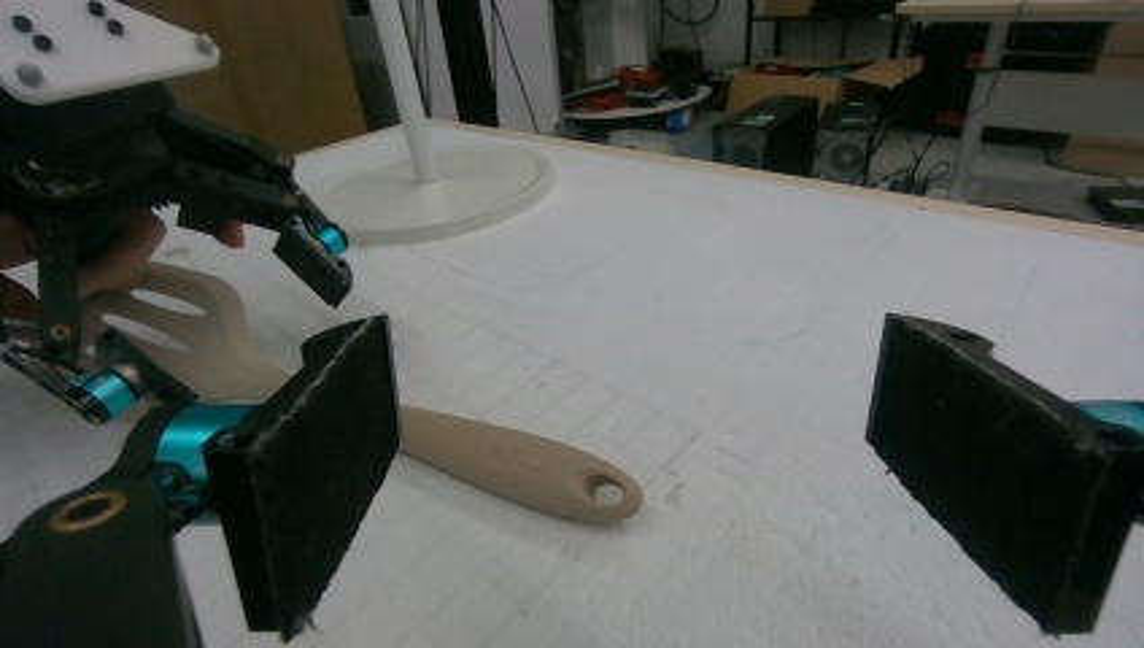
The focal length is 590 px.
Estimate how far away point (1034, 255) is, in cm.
31.6
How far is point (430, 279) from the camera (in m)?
0.366
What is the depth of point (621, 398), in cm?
25.1
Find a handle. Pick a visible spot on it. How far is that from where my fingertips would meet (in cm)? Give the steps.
Where the fingertips would meet: pixel (617, 357), depth ≈ 11.2 cm
Handle: pixel (557, 479), depth ≈ 19.4 cm
Ahead = object depth − fingertip depth = 19.4 − 11.2 = 8.2 cm
Right of the fingertips ≈ -1.4 cm
Down from the fingertips ≈ 4.5 cm
Total distance = √(ahead² + right² + down²) = √(8.2² + (-1.4)² + 4.5²) = 9.5 cm
